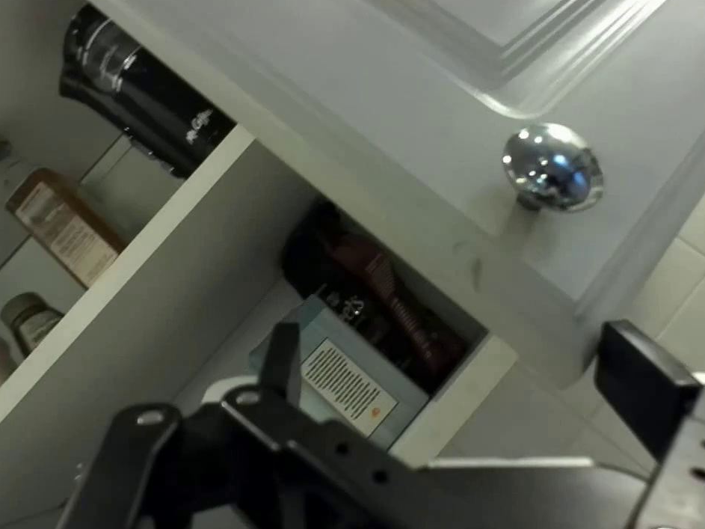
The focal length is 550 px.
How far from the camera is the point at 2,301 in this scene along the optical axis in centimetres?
66.5

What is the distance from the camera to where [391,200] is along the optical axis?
0.191 meters

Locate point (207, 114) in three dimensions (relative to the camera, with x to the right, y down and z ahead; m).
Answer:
(-0.116, -0.120, 0.438)

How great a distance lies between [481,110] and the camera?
7.96 inches

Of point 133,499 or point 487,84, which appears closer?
point 133,499

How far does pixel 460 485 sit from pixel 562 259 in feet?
0.354

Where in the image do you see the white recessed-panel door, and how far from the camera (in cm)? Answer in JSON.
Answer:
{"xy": [419, 122], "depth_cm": 20.0}

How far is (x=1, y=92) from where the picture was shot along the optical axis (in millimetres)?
523

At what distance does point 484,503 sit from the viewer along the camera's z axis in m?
0.081

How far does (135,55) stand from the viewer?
46.6 centimetres

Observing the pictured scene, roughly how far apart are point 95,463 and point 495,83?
18.3 cm

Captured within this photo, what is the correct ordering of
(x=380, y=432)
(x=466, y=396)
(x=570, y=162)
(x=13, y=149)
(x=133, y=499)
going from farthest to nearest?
1. (x=13, y=149)
2. (x=380, y=432)
3. (x=466, y=396)
4. (x=570, y=162)
5. (x=133, y=499)

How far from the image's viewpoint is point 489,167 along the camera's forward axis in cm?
19.1

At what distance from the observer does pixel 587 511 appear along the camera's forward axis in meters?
0.085

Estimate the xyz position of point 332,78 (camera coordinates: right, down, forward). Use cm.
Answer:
(-0.8, -7.0, 20.8)

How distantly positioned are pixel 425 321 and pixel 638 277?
0.346m

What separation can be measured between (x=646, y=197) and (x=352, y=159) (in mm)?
101

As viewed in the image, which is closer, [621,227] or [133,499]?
[133,499]
